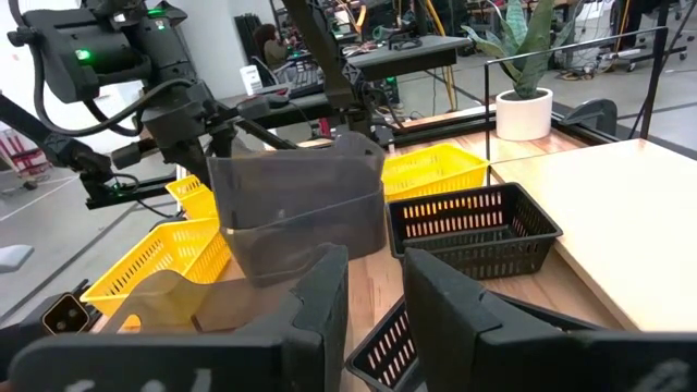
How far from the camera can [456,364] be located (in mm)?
69

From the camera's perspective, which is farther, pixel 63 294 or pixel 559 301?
pixel 63 294

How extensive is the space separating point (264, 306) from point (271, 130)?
0.84m

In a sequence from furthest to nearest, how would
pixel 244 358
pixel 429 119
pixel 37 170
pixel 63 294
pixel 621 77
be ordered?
pixel 37 170, pixel 621 77, pixel 429 119, pixel 63 294, pixel 244 358

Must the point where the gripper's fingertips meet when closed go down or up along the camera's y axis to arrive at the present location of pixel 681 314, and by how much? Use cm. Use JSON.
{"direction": "down", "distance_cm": 6.3}

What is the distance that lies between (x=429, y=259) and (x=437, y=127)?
0.70m

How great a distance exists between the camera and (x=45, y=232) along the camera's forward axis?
2828 millimetres

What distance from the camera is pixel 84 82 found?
0.970ft

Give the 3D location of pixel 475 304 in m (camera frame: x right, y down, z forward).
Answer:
(0.025, 0.021, 0.069)

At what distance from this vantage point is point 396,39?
4.159ft

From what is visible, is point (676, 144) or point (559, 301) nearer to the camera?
point (559, 301)

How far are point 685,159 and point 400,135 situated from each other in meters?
0.46

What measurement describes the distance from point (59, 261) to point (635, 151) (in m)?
3.02

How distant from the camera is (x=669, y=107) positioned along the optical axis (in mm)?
2552

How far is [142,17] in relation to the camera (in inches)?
13.17

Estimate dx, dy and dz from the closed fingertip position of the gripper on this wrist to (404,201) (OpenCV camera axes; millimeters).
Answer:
(57, -13, 310)

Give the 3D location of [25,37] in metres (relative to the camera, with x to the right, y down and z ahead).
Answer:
(-0.258, -0.128, 0.281)

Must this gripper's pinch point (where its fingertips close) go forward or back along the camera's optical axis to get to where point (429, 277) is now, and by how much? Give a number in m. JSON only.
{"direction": "back", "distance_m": 0.026}

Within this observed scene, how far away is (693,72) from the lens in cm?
309.4

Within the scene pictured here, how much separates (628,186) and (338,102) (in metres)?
0.48

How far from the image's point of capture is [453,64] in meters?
1.08

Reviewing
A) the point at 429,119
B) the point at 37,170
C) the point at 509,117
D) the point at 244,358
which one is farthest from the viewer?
the point at 37,170

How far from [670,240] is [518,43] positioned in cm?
41.5

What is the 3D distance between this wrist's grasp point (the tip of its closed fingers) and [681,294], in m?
0.28

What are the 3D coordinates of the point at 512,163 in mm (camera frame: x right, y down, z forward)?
(224, -45, 478)

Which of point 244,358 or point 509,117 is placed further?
point 509,117

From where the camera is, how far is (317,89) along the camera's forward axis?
3.818 ft
